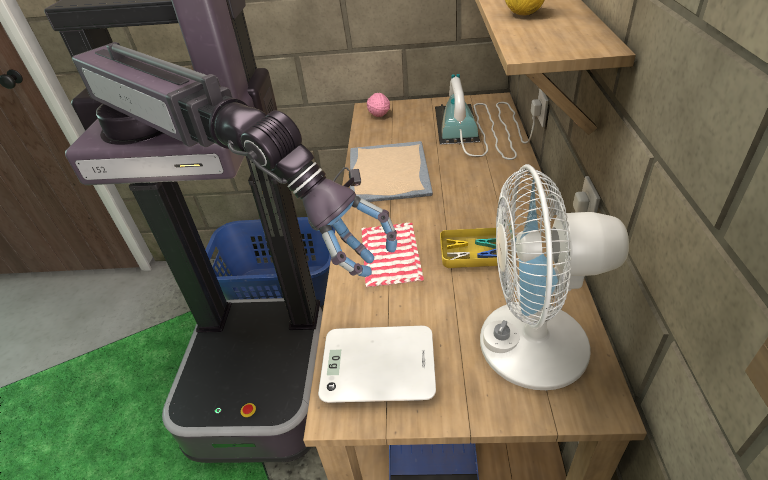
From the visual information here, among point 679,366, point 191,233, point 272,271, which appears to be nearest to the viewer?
point 679,366

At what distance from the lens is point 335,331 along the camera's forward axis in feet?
3.360

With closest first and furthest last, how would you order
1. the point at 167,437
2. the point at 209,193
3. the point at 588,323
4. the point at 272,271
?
the point at 588,323, the point at 167,437, the point at 209,193, the point at 272,271

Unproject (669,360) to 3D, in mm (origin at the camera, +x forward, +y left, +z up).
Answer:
(760, -443, -187)

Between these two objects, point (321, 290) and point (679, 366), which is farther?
point (321, 290)

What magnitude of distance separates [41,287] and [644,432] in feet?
8.922

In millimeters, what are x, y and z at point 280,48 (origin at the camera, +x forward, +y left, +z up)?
(1808, 382, 707)

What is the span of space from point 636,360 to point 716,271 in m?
0.307

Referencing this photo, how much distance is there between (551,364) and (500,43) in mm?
601

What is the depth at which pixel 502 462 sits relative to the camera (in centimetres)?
137.1

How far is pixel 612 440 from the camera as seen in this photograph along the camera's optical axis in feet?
2.765

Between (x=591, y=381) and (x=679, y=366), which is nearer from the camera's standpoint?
(x=679, y=366)

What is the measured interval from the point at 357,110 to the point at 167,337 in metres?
1.283

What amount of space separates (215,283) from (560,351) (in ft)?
4.221

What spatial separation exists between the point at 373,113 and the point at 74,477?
1.644m

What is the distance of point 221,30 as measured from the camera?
1025 mm

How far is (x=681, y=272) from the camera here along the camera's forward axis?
2.339ft

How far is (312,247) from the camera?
2.347 m

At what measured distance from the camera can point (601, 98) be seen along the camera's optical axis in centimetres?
98.2

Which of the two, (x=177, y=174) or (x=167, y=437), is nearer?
(x=177, y=174)

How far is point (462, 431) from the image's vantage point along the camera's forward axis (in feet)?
2.805

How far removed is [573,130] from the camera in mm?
1165

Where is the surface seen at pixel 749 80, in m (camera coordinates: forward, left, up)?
(0.548, -0.409, 0.179)
